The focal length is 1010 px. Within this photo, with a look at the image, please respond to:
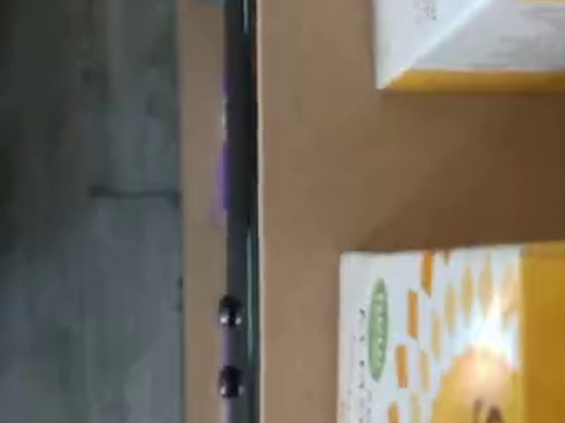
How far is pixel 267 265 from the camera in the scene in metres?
0.25

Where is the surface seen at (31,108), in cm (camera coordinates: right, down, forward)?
(-23.0, -9.5, 96.4)

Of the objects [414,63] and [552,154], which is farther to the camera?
[552,154]

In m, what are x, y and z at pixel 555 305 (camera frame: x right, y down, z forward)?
(0.032, 0.011, 0.116)

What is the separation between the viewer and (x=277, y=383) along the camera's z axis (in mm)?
245

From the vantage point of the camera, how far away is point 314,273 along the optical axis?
24.8 cm

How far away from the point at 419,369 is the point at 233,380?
0.14 metres

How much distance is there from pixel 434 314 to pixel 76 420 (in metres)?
0.84

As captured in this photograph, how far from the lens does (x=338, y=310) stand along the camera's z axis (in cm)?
24.9

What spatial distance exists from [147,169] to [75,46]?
132mm

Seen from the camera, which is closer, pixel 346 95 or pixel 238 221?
pixel 346 95

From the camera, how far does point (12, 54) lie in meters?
0.96

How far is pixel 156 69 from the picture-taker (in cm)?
97.9

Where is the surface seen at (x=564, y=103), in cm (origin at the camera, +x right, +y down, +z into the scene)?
(7.2, -2.8, 25.7)

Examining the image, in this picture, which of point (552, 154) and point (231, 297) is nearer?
point (552, 154)

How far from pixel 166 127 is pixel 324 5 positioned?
735 millimetres

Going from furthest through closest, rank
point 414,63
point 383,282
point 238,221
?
point 238,221
point 414,63
point 383,282

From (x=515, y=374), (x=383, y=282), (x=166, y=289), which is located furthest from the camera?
(x=166, y=289)

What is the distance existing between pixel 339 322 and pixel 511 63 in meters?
0.07

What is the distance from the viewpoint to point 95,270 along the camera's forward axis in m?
0.96

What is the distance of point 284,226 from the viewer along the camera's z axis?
248 mm

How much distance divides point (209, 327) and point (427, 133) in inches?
26.70

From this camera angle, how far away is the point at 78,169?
0.96 meters
